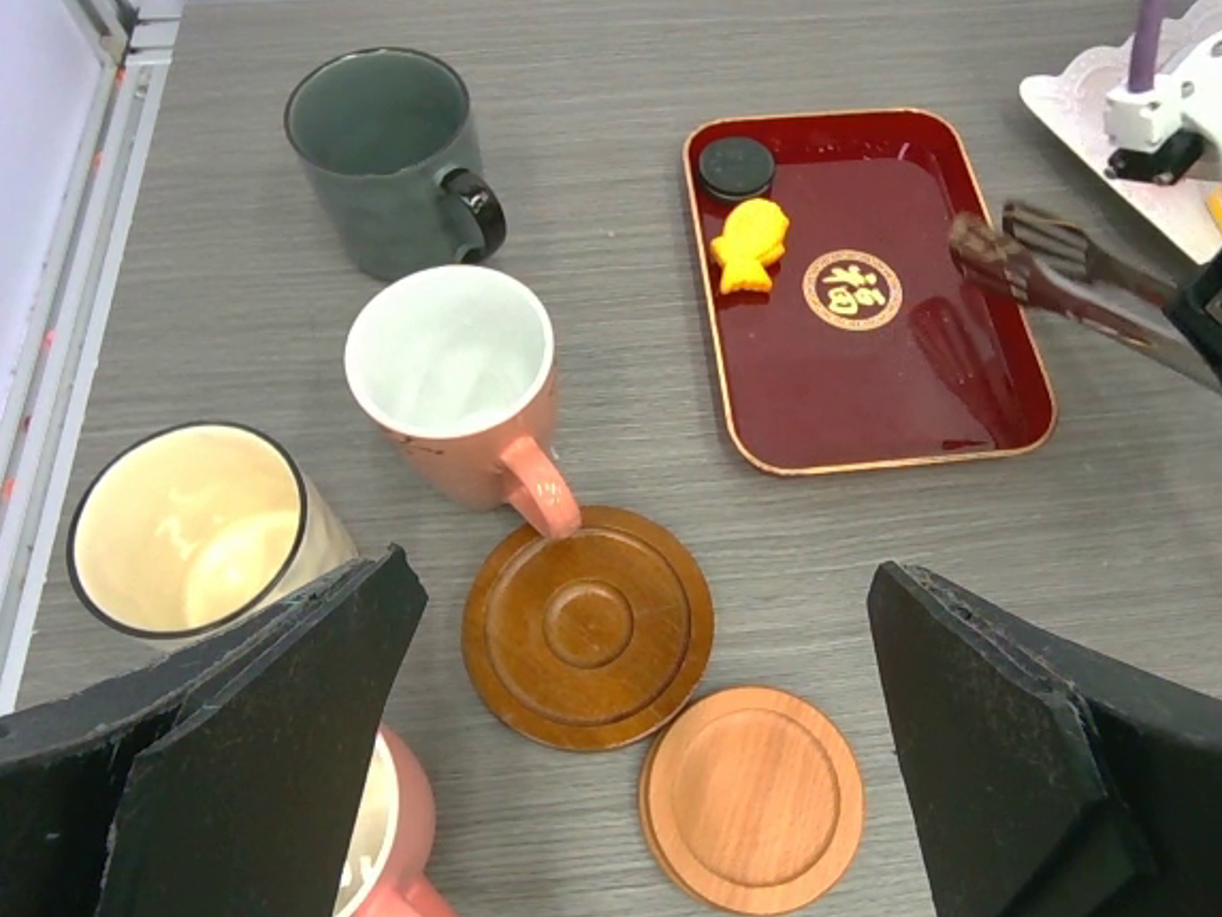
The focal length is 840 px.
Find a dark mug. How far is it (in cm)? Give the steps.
Location: (380, 118)
Endpoints: (311, 187), (475, 139)
Span in the image = sqrt((475 - 311)**2 + (187 - 139)**2) = 171 px
Physical span ~ 8.3 cm
Distance from the camera = focal length * physical span / span in the image = 840 * 8.3 / 171 = 40.8 cm
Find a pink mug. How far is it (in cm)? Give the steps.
Location: (451, 369)
Endpoints: (437, 269), (472, 507)
Span in the image = sqrt((472 - 437)**2 + (507 - 269)**2) = 241 px
Physical span ~ 10.7 cm
Distance from the camera = focal length * physical span / span in the image = 840 * 10.7 / 241 = 37.3 cm
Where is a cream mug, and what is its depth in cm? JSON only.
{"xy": [199, 527], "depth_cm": 35.6}
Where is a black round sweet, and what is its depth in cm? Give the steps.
Location: (734, 165)
Endpoints: (698, 169), (773, 169)
Span in the image = 773 - 698 = 75 px
Physical span ~ 4.4 cm
Distance from the camera = focal length * physical span / span in the image = 840 * 4.4 / 75 = 49.3 cm
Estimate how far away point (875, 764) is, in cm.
36.0
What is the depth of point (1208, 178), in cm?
27.9
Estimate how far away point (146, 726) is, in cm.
7.6
